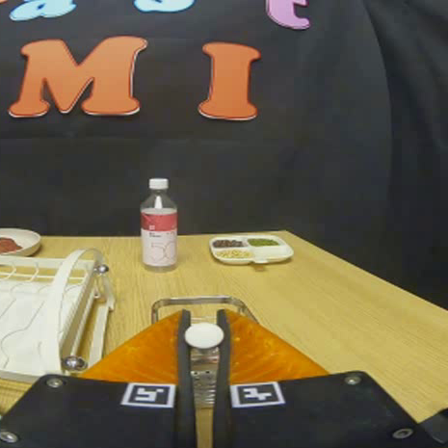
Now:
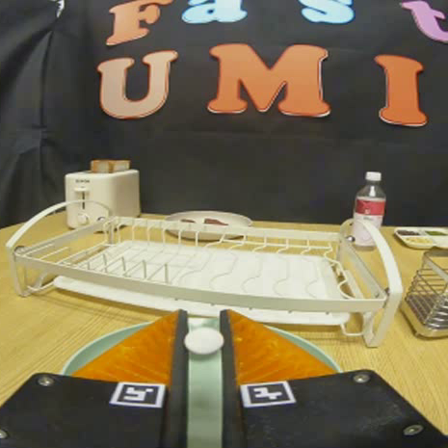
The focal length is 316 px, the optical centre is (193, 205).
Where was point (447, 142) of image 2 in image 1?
[281, 136]
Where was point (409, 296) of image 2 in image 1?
hidden
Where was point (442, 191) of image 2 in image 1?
[280, 191]
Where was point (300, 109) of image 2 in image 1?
[105, 107]
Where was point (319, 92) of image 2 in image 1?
[129, 88]
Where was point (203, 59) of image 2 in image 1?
[14, 58]
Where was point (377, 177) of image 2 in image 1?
[163, 185]
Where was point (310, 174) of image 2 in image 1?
[117, 181]
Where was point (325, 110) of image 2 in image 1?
[133, 107]
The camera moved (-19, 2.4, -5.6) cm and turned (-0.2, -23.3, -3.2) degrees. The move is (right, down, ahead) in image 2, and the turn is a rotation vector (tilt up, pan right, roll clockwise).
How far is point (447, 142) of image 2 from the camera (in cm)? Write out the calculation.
In image 1: (281, 136)
Lens distortion: too large to triangulate
Depth by eye ≈ 68.4 cm
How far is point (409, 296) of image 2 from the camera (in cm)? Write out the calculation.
In image 1: hidden, so can't triangulate
Depth by eye ≈ 30.1 cm
